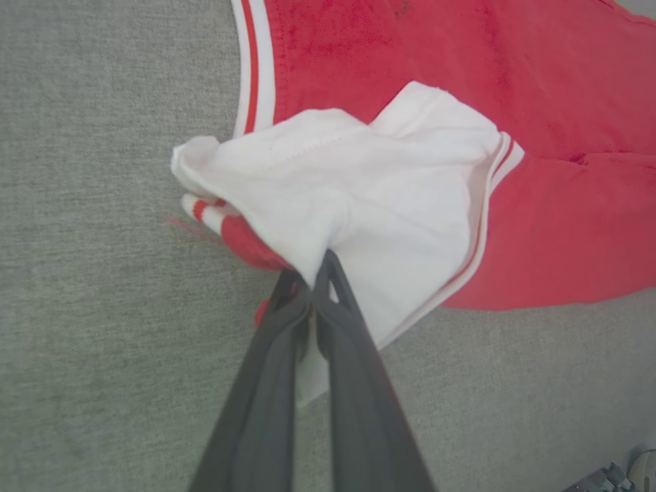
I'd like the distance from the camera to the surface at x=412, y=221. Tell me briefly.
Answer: About 13.2 cm from the camera.
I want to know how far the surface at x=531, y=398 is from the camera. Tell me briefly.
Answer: 18.6 cm, roughly.
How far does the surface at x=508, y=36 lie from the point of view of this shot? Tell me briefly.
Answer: Roughly 19.7 cm.
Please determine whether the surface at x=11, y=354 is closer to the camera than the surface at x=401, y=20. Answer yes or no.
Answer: Yes.
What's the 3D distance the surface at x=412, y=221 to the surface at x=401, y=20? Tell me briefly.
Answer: Estimated: 12.0 cm.
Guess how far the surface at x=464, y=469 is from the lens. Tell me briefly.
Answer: It's about 16.9 cm away.
